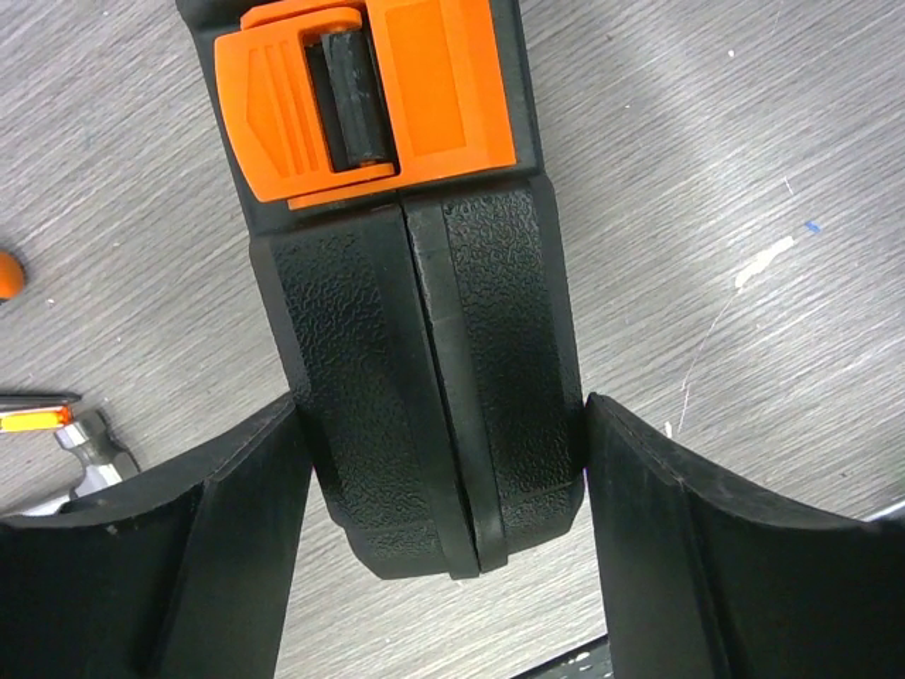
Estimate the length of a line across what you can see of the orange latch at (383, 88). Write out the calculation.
Real span ≈ 5.2 cm
Edges: (223, 116), (499, 68)
Span in pixels = √((499 − 223)² + (116 − 68)²) = 280 px
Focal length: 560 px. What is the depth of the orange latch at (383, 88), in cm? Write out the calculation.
Depth = focal length × real span / span in pixels = 560 × 5.2 / 280 = 10.4 cm
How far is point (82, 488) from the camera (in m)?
0.268
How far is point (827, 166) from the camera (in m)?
0.245
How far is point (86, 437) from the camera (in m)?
0.262
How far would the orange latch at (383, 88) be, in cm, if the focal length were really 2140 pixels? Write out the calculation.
Depth = focal length × real span / span in pixels = 2140 × 5.2 / 280 = 39.7 cm
